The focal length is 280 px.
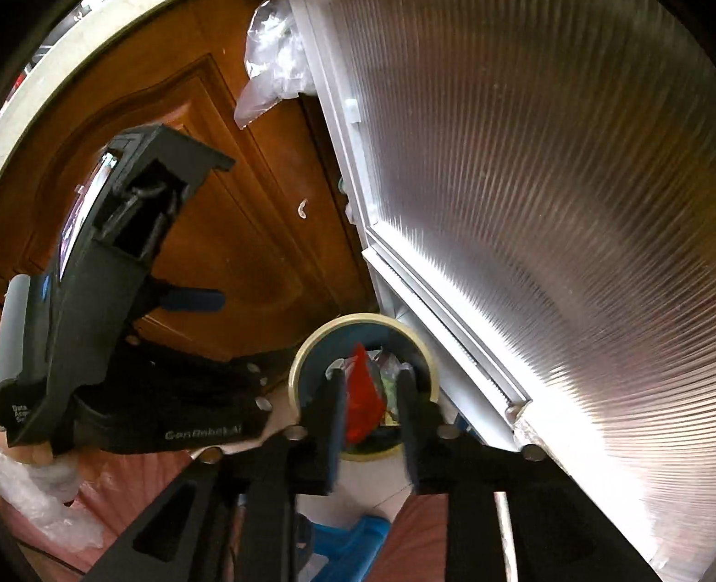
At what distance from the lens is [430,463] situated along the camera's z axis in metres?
0.06

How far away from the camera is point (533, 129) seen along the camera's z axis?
10.2 centimetres

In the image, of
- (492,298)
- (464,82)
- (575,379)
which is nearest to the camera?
(464,82)

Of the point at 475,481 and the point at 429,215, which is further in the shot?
the point at 429,215

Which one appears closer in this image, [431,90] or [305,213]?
[431,90]

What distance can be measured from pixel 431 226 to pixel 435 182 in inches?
2.07

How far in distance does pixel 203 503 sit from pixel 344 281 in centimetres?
49.0

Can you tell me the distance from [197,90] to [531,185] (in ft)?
0.89

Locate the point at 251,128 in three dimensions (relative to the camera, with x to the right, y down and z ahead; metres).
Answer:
(-0.105, -0.163, 0.237)

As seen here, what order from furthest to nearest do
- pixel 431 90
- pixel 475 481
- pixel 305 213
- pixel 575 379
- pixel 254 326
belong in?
pixel 254 326, pixel 305 213, pixel 575 379, pixel 431 90, pixel 475 481

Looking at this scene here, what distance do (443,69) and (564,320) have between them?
0.18 m

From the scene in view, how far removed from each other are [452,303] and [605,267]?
0.601 ft

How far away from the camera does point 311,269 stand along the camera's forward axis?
1.503ft

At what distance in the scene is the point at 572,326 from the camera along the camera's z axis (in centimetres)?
15.6

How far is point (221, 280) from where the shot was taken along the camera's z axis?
365 mm

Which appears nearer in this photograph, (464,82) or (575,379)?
(464,82)

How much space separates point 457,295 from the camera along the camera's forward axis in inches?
10.95

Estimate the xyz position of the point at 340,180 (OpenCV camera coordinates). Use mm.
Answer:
(-22, -141, 348)

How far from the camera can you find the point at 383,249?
1.172ft

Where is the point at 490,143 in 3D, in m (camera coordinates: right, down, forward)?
(0.075, -0.086, 0.137)

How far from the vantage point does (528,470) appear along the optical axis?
53 millimetres

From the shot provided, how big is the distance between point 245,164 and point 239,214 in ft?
0.21

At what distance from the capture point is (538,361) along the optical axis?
21.0 cm
